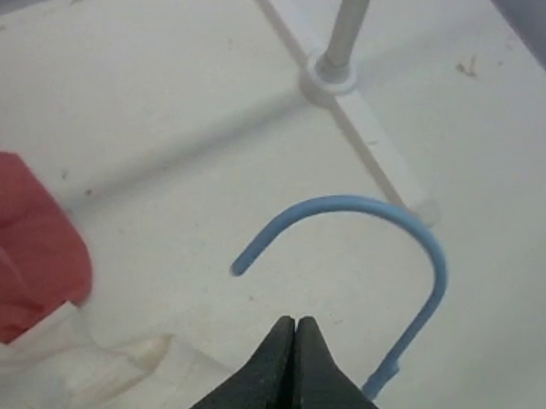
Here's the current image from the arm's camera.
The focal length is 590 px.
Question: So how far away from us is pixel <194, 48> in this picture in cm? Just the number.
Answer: 62.9

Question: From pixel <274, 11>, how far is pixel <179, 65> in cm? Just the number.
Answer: 12.3

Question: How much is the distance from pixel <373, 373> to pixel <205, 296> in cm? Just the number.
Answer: 16.7

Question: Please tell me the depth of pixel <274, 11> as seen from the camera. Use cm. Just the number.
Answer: 65.4

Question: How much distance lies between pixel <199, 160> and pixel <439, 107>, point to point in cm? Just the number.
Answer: 27.5

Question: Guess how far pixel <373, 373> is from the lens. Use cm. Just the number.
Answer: 51.6

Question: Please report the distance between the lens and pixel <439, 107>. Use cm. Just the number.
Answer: 65.3

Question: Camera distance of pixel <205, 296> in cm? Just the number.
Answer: 52.4

